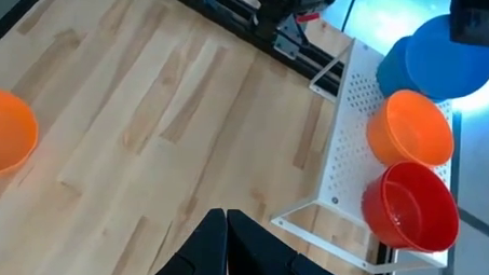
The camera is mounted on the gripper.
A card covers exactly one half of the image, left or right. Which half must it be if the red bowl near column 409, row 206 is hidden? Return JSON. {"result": "right"}
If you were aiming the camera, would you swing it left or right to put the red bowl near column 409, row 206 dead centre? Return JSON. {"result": "right"}
